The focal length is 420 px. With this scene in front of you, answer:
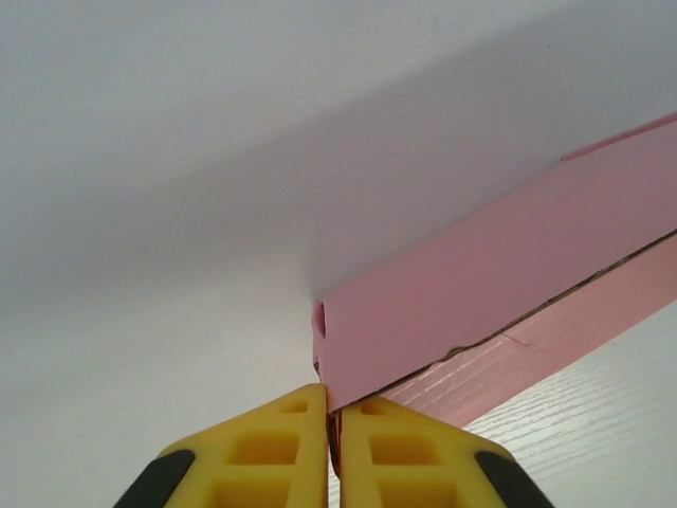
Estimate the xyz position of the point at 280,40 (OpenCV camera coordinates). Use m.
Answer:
(-0.029, -0.115, 0.223)

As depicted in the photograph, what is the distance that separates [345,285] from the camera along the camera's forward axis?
217mm

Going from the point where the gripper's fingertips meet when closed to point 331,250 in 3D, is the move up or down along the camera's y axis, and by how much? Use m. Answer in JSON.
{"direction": "up", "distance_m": 0.037}

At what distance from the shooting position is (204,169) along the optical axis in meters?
0.220

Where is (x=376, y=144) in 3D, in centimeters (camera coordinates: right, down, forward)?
(2.2, -5.9, 22.3)

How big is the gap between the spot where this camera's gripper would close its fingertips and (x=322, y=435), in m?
0.024

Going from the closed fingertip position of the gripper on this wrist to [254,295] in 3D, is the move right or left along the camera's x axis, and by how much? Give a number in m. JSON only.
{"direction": "left", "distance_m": 0.044}

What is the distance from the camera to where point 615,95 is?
229 mm

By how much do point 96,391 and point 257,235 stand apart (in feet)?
0.381

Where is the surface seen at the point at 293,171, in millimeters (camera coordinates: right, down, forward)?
(-22, -44, 221)

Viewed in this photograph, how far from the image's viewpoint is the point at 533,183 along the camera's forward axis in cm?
21.9

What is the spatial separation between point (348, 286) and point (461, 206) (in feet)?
0.246

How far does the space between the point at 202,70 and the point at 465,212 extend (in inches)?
6.32

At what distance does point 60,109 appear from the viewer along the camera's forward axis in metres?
0.218

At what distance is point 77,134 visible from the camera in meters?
0.218

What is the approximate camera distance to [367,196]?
0.222 m

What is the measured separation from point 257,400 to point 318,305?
0.194ft

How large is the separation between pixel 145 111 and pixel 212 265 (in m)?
0.089

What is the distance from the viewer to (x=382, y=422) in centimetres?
7.3

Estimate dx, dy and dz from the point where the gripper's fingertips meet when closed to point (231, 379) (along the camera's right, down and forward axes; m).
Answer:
(-0.056, 0.031, 0.123)

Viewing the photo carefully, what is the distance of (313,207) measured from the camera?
0.221 m
